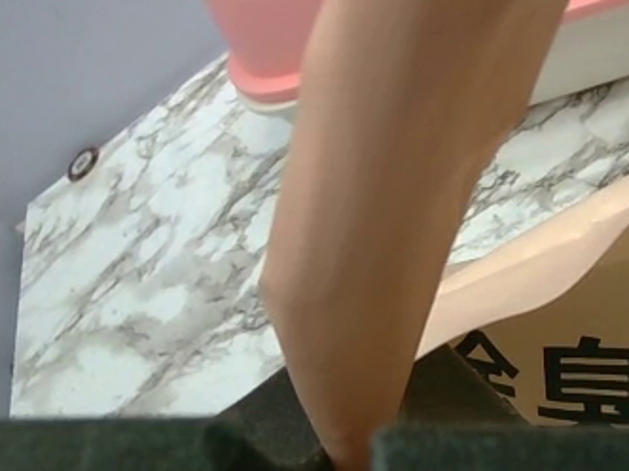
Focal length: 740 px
which is deeper the surface at <482, 205> or the surface at <542, 17>
A: the surface at <542, 17> B: the surface at <482, 205>
B
which is deeper the surface at <563, 190> or the surface at <294, 294>
A: the surface at <294, 294> B: the surface at <563, 190>
B
which is deeper the surface at <84, 316> or the surface at <277, 80>
A: the surface at <277, 80> B: the surface at <84, 316>
B
What's the z-distance of the surface at <180, 275> from the camera?
A: 37.2 cm B: 58.3 cm
B
